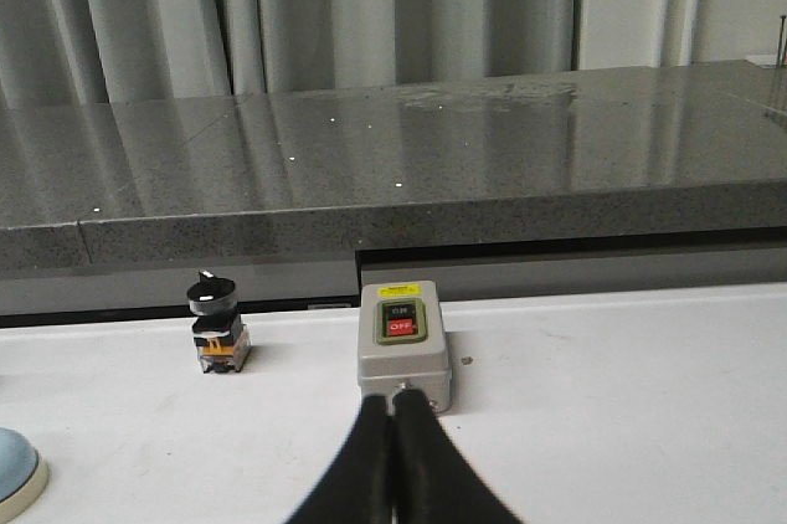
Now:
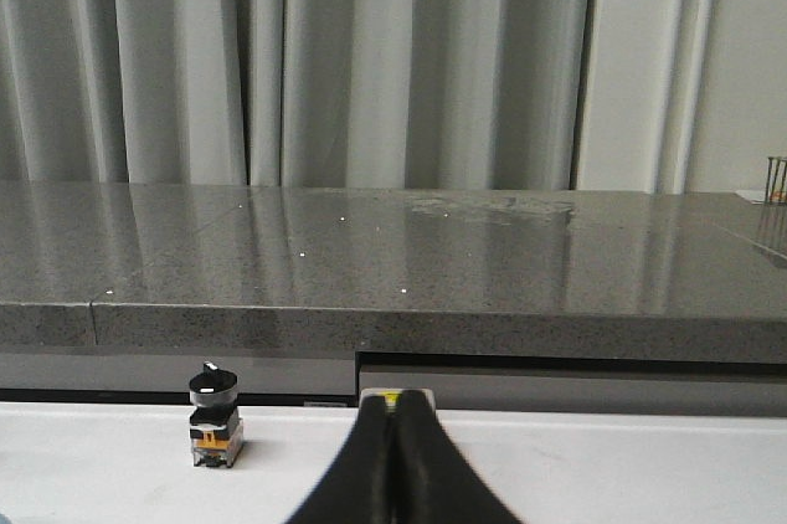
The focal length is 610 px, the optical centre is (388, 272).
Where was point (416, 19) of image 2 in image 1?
out of view
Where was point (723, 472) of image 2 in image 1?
[733, 338]
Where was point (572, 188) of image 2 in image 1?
[574, 68]
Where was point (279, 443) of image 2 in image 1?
[286, 346]
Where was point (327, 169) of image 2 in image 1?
[313, 72]
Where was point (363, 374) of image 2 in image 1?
[364, 272]
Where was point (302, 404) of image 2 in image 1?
[306, 307]
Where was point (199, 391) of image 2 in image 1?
[198, 300]
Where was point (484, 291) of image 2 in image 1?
[483, 178]
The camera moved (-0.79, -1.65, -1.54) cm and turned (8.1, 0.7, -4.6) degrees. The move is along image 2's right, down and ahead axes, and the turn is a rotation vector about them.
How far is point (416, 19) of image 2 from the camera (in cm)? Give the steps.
Same point in image 1: out of view, so can't triangulate
Depth by eye ≈ 103.5 cm
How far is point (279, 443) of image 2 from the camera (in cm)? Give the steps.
Same point in image 1: (286, 346)
Lens distortion: small
Corrected for the turn = (286, 346) rotated by (-8.1, -0.7, 4.6) degrees = (266, 427)
Disparity in y = 427 - 443 = -16 px
Pixels from centre = 427 - 272 = 155 px
Depth = (focal length * move down - pixels from centre * move ahead) / disparity = (610 * (-1.65) - 155 * (-1.54)) / (-16) = (-1006.5 - (-238.7)) / (-16) = -767.8 / (-16) = 48.0 cm
